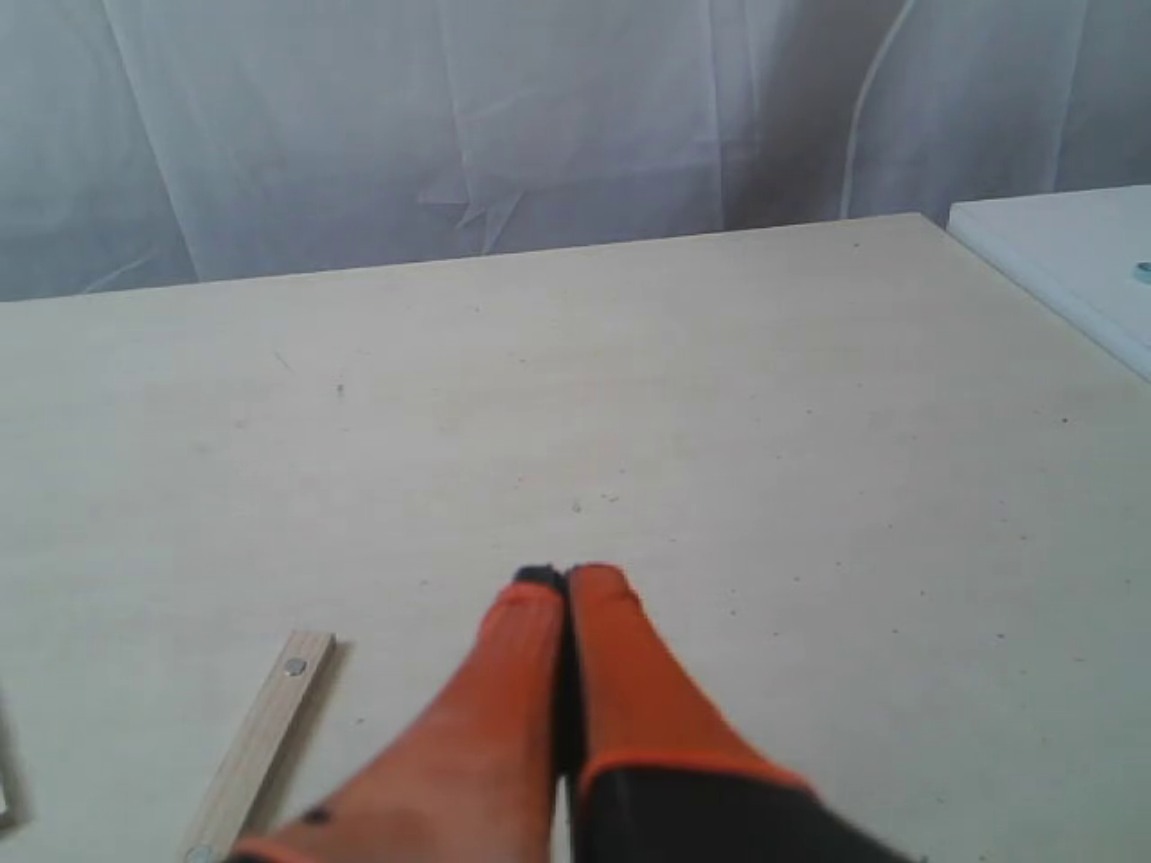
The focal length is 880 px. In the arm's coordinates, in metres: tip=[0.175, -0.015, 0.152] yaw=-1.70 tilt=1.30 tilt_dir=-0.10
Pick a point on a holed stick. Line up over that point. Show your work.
Holed stick: at (261, 741)
Going straight down, the gripper lands: below the picture
Gap right in the picture ≈ -0.121 m
Gap up in the picture ≈ 0.104 m
Picture right, in the arm's axes = (cos(yaw), sin(yaw)) = (cos(-1.70), sin(-1.70)) = (-0.129, -0.992)
Picture up, in the arm's axes = (-sin(yaw), cos(yaw)) = (0.992, -0.129)
Move = gap right × picture right + gap up × picture up = -0.121 × (-0.129, -0.992) + 0.104 × (0.992, -0.129) = (0.119, 0.107) m
New position = tip + move = (0.175, -0.015) + (0.119, 0.107) = (0.294, 0.092) m
Distance to move = √(0.119² + 0.107²) = 0.160 m
Already lined up (within 0.02 m)? 0.160 ≥ 0.02, so no
